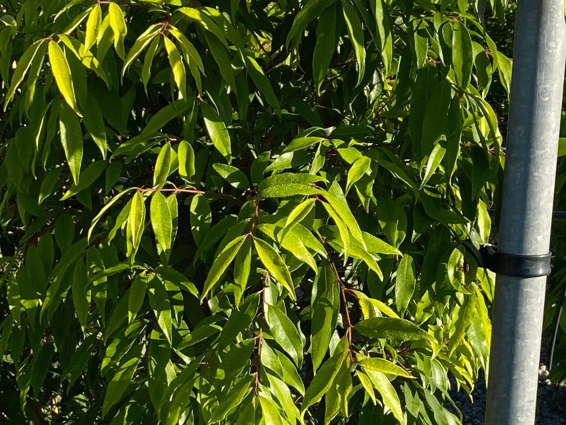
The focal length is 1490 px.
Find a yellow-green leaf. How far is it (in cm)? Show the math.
Location: (62, 74)
Edge pixels: (51, 41), (79, 114)
Apparent size = sqrt((79 - 51)**2 + (114 - 41)**2) = 78 px
True size ~ 10.8 cm
Depth = focal length * true size / apparent size = 1490 * 10.8 / 78 = 206.3 cm
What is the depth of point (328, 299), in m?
1.98
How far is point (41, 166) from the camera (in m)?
2.20
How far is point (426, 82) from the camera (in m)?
2.09
